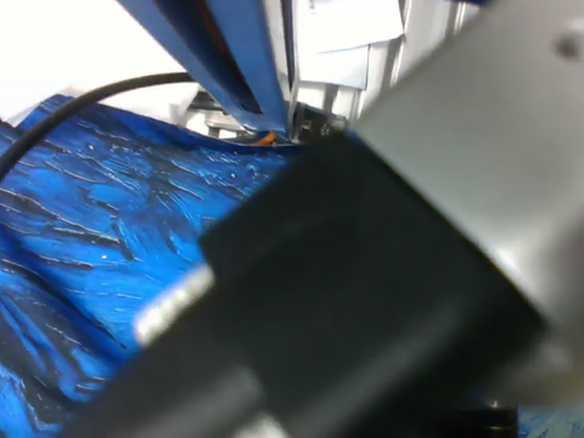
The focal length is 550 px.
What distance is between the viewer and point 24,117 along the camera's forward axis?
448 millimetres

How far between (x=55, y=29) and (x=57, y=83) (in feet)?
0.14

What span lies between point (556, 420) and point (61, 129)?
0.47 m

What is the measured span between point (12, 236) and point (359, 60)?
310 mm

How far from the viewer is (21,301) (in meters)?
0.45

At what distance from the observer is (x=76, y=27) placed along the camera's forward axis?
43.9 cm

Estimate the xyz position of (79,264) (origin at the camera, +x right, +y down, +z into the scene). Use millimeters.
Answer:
(-168, 36, 451)

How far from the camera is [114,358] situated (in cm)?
44.8

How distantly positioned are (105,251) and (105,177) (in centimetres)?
6.0

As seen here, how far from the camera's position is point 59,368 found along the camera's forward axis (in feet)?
1.48

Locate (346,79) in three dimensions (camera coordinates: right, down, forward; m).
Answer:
(0.044, -0.114, 0.447)

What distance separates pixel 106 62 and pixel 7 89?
8.1cm

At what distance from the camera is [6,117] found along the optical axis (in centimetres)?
44.5

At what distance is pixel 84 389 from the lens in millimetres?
450

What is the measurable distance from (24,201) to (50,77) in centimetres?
9.9

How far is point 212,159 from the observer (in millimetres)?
450

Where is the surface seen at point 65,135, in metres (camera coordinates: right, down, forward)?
(-0.180, -0.066, 0.451)

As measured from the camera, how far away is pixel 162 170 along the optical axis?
1.481ft
